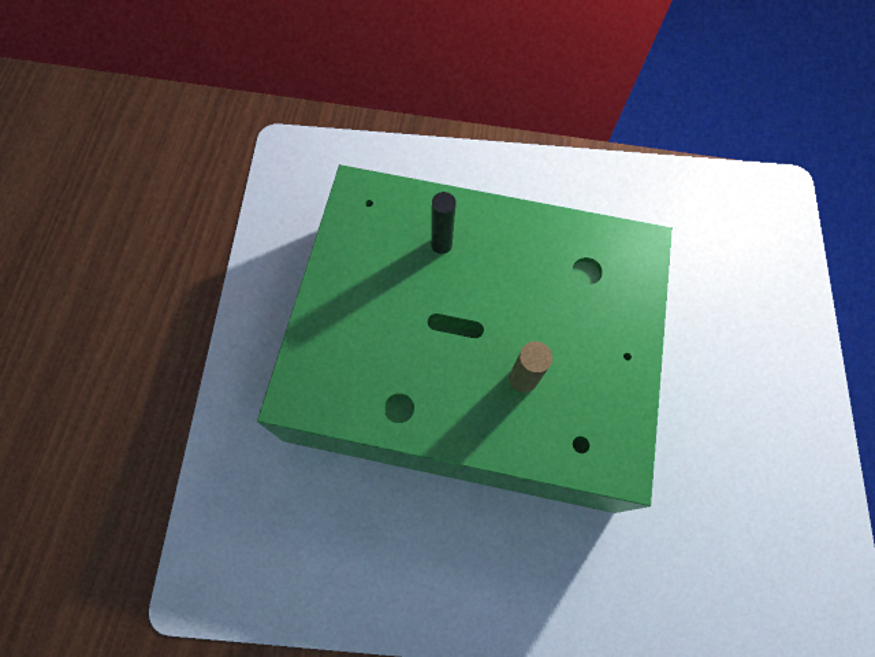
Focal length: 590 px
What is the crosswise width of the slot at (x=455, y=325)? approx. 0.01 m
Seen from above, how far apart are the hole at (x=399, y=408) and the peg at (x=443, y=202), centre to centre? approx. 0.09 m
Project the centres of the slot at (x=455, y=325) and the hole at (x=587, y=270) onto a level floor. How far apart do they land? approx. 0.08 m
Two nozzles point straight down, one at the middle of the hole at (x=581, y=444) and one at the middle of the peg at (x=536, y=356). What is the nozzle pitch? approx. 0.04 m
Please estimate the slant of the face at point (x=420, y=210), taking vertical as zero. approx. 90°
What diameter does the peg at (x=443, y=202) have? approx. 0.01 m
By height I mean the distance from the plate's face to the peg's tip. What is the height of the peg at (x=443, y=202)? approx. 0.04 m
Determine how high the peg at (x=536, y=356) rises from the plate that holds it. approx. 0.04 m
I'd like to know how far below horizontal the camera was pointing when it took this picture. approx. 69°
